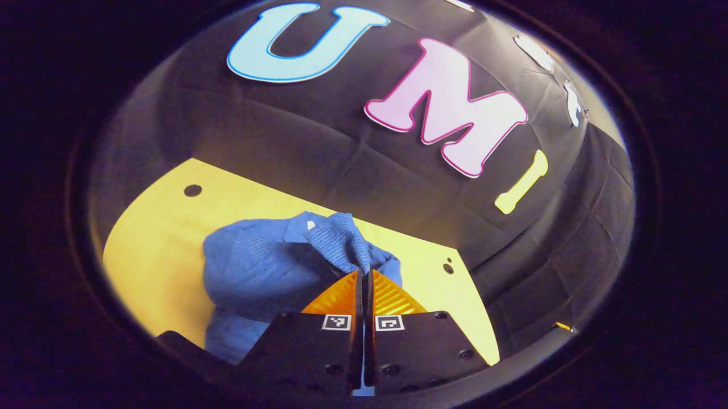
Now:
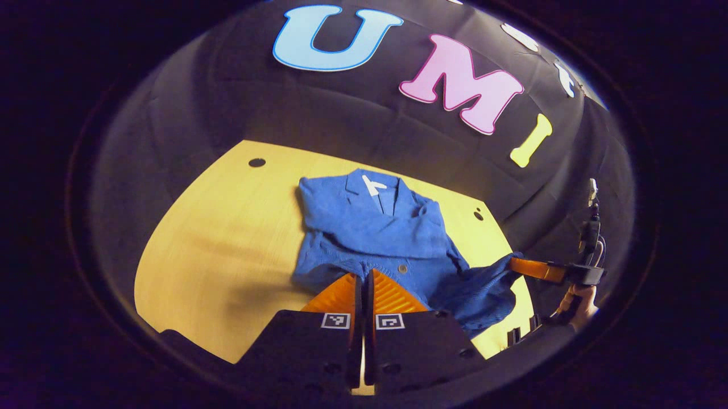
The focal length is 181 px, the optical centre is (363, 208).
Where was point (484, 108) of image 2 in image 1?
[473, 143]
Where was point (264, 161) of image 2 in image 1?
[200, 189]
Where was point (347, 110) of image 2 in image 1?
[298, 135]
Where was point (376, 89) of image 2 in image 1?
[336, 109]
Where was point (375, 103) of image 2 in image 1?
[332, 129]
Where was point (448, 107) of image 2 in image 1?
[427, 139]
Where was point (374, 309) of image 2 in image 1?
on the gripper
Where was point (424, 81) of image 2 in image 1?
[400, 101]
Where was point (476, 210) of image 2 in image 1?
[447, 261]
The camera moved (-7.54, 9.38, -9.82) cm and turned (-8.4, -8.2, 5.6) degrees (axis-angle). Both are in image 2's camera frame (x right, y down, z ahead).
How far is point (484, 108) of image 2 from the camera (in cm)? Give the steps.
Same point in image 1: (473, 143)
Lens distortion: too large to triangulate
Estimated depth ≈ 39.2 cm
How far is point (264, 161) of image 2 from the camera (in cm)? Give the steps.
Same point in image 1: (200, 189)
Lens distortion: too large to triangulate
Estimated depth ≈ 47.4 cm
